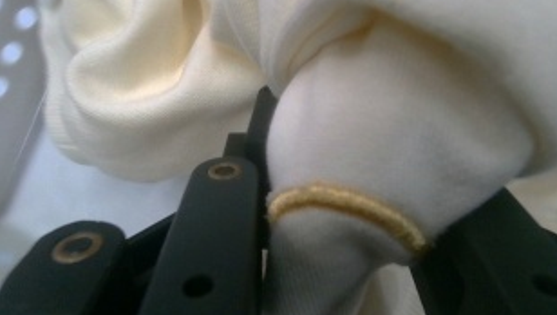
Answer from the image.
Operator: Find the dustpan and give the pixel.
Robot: I don't see the dustpan anywhere in the frame.
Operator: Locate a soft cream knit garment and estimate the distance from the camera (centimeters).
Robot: column 418, row 104, 6.2 cm
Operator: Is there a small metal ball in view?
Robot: no
